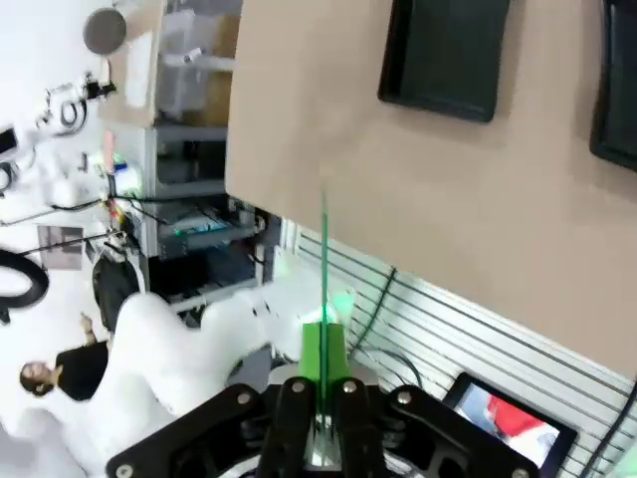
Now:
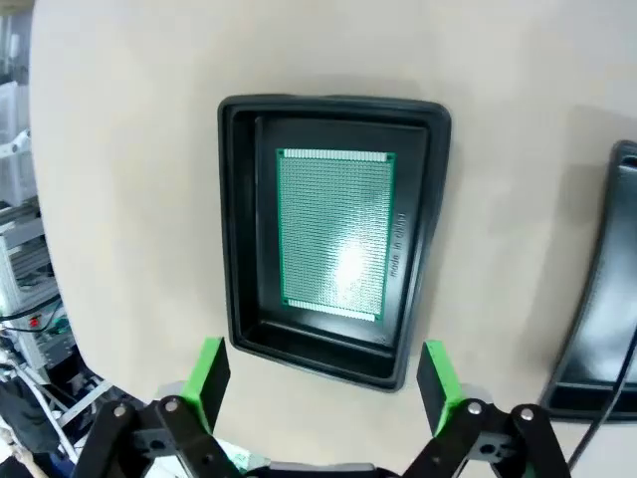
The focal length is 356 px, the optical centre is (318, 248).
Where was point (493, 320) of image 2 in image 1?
[556, 89]
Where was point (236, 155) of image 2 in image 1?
out of view
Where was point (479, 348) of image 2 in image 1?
[549, 111]
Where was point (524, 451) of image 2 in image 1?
on the gripper
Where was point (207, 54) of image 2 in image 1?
out of view
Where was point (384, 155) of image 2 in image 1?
out of view
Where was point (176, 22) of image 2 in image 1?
out of view
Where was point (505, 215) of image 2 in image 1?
[555, 21]
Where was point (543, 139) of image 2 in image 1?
out of view
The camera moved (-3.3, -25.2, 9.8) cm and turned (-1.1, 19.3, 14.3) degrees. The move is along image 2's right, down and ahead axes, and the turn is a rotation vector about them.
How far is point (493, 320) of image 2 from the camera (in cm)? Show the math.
In image 1: (556, 89)
Lens distortion: too large to triangulate
Depth by eye ≈ 22.2 cm
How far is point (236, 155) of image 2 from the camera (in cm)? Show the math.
In image 1: out of view, so can't triangulate
Depth by eye ≈ 22.4 cm
